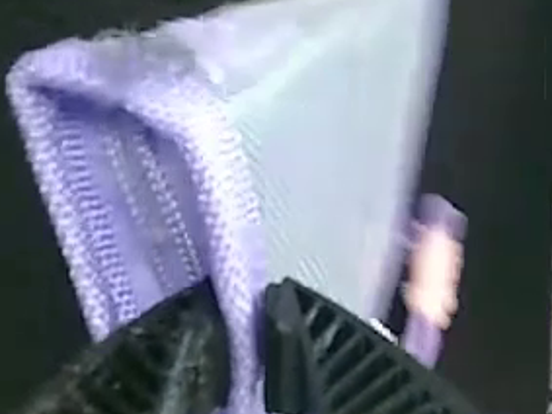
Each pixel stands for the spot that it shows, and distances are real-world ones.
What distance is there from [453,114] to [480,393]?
0.125 metres

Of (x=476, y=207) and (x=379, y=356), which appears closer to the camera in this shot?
(x=379, y=356)

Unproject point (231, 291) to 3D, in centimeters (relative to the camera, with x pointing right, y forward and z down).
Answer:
(-0.7, 13.2, 1.3)

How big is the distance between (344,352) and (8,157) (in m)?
0.176

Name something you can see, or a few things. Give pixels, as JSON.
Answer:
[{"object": "purple pouch", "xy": [291, 116]}]

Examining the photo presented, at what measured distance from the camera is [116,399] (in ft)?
0.350

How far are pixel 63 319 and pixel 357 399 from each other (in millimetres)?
186

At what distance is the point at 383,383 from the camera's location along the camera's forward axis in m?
0.109

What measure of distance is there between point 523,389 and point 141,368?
1.077ft

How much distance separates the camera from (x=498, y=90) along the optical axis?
1.261ft

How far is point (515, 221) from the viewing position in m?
0.396

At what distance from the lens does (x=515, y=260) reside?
0.397 meters

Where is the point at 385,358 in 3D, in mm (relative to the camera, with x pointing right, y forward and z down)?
(14, 113, 19)

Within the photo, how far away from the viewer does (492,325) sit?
1.286 ft

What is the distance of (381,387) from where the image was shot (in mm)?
108

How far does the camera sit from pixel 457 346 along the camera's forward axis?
38.0cm
